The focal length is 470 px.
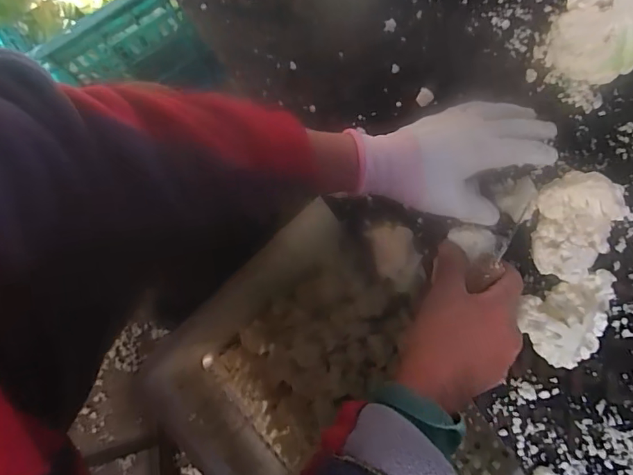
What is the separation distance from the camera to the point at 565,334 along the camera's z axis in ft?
1.249

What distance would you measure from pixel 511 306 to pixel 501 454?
304mm

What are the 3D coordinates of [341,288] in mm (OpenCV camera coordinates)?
(42, 78, 748)

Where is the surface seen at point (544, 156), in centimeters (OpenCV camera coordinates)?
(19.4, -6.9, 38.3)

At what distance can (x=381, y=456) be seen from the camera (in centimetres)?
29.3

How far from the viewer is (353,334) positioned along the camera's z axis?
2.386 feet

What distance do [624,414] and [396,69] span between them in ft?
1.231

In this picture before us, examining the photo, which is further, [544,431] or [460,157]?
[544,431]

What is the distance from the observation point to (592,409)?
1.345ft

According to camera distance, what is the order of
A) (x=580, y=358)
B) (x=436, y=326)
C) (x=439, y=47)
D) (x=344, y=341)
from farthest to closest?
(x=344, y=341)
(x=439, y=47)
(x=580, y=358)
(x=436, y=326)

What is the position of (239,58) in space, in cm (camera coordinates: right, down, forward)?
(-7.7, -18.1, 46.9)

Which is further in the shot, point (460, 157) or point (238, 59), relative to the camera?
point (238, 59)

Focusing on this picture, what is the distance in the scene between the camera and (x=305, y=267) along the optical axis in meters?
0.757

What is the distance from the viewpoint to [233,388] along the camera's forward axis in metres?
0.753

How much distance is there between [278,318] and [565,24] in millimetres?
545

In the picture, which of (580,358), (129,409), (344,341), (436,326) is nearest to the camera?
(436,326)

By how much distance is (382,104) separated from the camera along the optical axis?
17.87 inches

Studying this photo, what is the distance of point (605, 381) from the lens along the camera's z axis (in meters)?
0.410

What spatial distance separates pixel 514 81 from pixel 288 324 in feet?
1.557

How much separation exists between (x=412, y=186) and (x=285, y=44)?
0.217m

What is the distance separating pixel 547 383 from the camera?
413mm

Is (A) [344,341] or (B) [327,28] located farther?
(A) [344,341]

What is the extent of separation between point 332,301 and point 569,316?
0.405 m
